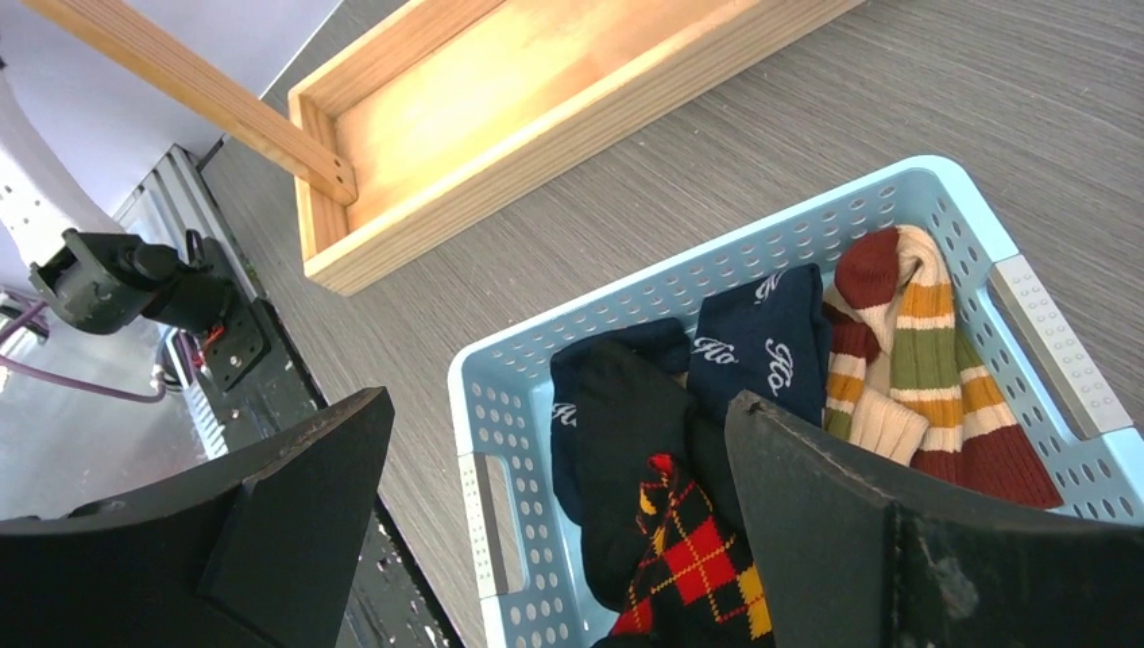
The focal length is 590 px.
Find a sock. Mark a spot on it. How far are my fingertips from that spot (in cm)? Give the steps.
Where the fingertips would meet: at (553, 402), depth ≈ 14.9 cm
Sock: at (760, 351), depth ≈ 32.9 cm
Ahead = object depth − fingertip depth = 32.9 − 14.9 = 18.0 cm
Right of the fingertips ≈ 11.3 cm
Down from the fingertips ≈ -0.7 cm
Total distance = √(ahead² + right² + down²) = √(18.0² + 11.3² + (-0.7)²) = 21.3 cm
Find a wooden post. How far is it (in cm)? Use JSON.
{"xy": [204, 87], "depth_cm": 43.6}
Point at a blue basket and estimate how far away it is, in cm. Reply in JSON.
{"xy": [923, 195], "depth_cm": 29.3}
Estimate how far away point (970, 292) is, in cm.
28.8
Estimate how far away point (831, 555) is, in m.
0.092
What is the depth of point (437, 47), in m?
0.589
